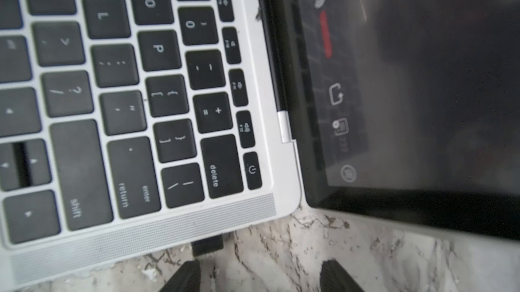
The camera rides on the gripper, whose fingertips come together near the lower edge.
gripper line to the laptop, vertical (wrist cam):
2.6 inches up
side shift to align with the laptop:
1.7 inches to the left
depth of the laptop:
3.5 inches
